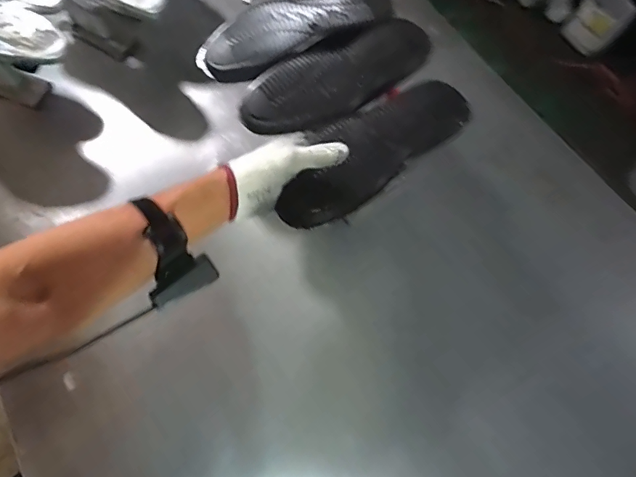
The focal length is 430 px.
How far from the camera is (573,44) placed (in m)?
1.901

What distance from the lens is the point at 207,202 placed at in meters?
0.451

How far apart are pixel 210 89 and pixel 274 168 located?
15.56 inches

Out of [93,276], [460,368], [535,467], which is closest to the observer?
[93,276]

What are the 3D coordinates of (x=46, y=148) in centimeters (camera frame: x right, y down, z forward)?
(-47.2, -15.5, 69.4)

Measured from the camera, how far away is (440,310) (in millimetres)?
667

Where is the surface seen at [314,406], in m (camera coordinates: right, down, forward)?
(-0.008, 0.241, 0.650)

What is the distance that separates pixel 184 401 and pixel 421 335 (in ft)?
1.189

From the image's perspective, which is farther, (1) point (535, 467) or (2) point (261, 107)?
(1) point (535, 467)

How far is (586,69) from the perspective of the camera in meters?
1.761

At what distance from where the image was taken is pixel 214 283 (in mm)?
697

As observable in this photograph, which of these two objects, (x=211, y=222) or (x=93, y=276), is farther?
(x=211, y=222)

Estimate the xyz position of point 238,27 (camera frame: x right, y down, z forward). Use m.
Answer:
(-0.114, -0.300, 0.586)

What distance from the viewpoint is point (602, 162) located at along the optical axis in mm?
1708

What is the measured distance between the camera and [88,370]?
1.997 ft

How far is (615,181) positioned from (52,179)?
181.6 cm

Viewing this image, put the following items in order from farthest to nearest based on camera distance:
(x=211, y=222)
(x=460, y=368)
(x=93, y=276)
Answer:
(x=460, y=368) > (x=211, y=222) > (x=93, y=276)

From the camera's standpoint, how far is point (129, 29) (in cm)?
78.3

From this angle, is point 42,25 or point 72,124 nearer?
point 42,25

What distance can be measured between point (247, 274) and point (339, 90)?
0.323 m

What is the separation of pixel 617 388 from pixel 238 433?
57.5cm

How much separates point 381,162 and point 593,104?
158.5 cm

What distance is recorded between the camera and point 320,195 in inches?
20.72
